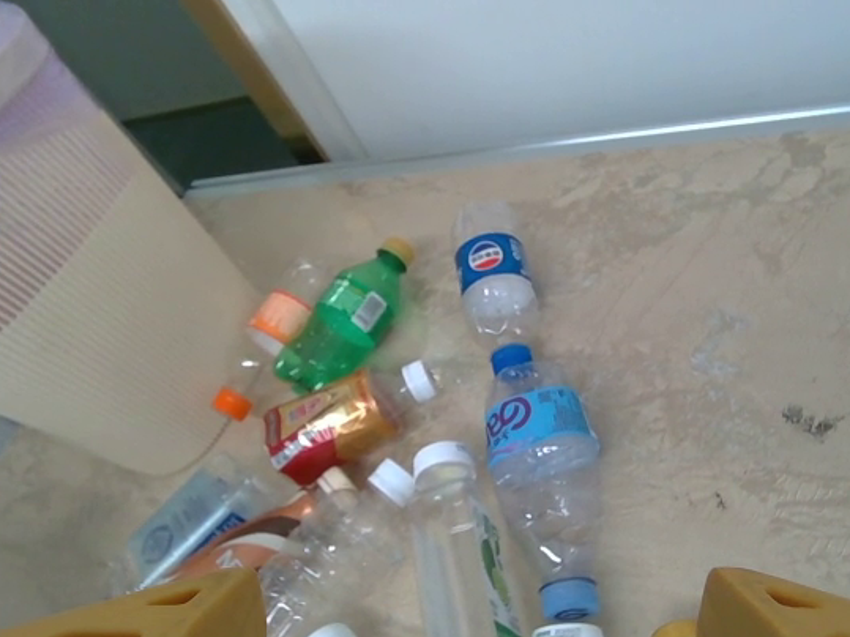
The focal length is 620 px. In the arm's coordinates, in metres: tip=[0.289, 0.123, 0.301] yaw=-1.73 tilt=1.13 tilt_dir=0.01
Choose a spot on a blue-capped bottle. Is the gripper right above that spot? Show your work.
Blue-capped bottle: pixel (497, 289)
Going straight down, the gripper lands: below the picture
Error right in the picture ≈ -0.074 m
Error up in the picture ≈ 0.297 m
Picture right, in the arm's axes = (cos(yaw), sin(yaw)) = (cos(-1.73), sin(-1.73)) = (-0.159, -0.987)
Picture up, in the arm's axes = (-sin(yaw), cos(yaw)) = (0.987, -0.159)
Move = error right × picture right + error up × picture up = -0.074 × (-0.159, -0.987) + 0.297 × (0.987, -0.159) = (0.305, 0.026) m
Target = tip + move = (0.289, 0.123) + (0.305, 0.026) = (0.594, 0.149) m
Distance to move = √(0.305² + 0.026²) = 0.306 m
Lined up (within 0.02 m)? 0.306 ≥ 0.02, so no
